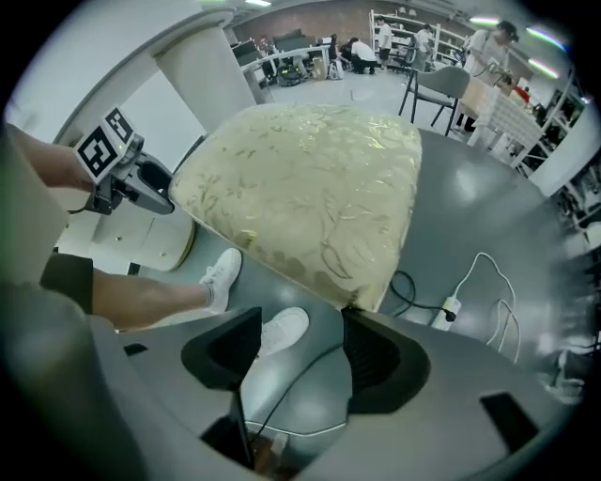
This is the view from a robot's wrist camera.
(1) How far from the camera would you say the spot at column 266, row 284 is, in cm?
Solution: The spot at column 266, row 284 sits about 52.1 centimeters away.
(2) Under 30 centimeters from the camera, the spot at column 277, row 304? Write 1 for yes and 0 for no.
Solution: 0
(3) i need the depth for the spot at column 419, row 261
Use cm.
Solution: It's about 43.1 centimeters away.
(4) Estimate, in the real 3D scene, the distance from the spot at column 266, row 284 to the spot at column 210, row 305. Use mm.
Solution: approx 235 millimeters
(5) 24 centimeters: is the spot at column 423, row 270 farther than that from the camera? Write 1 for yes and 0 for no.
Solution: 1
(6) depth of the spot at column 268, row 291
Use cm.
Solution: 50.9 centimeters or so.
